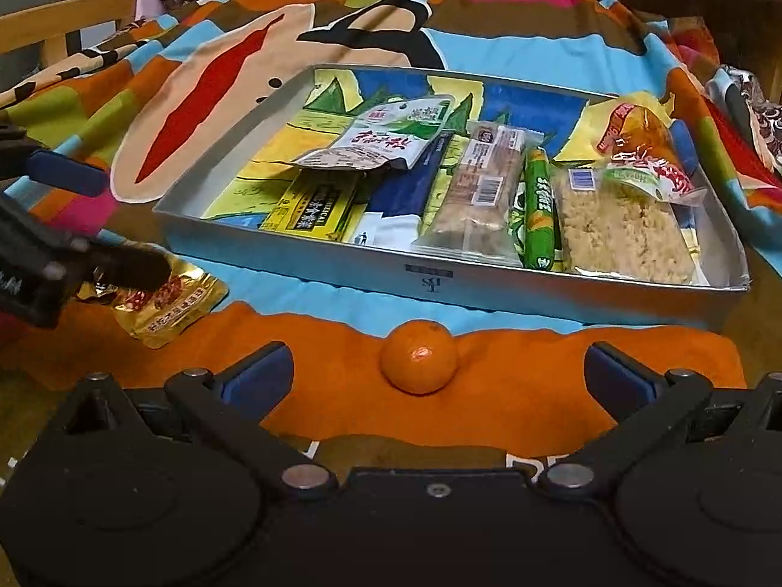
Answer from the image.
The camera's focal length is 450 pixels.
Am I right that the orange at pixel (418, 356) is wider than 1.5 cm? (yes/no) yes
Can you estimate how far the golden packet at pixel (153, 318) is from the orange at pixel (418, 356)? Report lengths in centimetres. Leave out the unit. 14.7
